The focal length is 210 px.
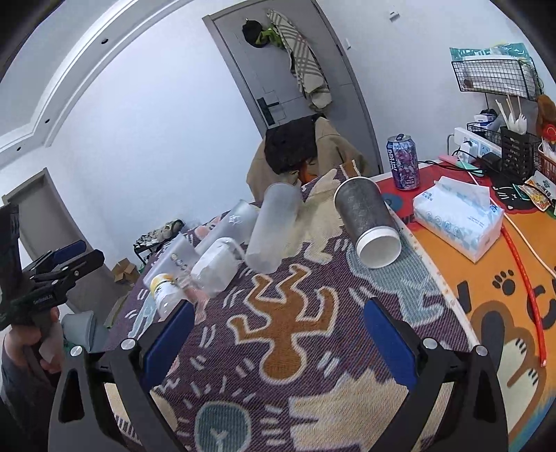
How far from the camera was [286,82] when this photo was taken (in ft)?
4.32

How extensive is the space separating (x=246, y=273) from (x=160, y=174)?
5.863ft

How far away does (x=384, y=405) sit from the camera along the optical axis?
5.27 inches

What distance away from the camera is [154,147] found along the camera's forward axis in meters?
1.56

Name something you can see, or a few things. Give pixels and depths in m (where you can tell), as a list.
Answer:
- orange mat (487, 296)
- tissue pack (459, 217): 0.211 m
- cup (368, 219): 0.263 m
- drink can (403, 162): 0.360 m

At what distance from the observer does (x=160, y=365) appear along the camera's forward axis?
0.223 ft

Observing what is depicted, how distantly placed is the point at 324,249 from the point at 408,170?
0.813 feet

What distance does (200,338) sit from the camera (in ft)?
0.98

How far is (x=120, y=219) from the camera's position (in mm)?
1925

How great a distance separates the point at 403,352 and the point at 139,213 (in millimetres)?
2405

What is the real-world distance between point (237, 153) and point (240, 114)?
335 millimetres

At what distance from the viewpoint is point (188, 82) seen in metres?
1.27

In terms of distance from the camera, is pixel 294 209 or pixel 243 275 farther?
pixel 294 209

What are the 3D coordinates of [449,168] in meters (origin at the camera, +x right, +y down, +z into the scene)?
(0.425, -0.172, 0.379)

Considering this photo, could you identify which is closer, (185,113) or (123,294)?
(185,113)

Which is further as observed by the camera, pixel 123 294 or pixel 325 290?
pixel 123 294

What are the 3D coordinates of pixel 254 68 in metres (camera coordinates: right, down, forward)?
(-0.182, -1.299, 1.245)

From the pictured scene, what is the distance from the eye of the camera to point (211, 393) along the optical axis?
0.21m
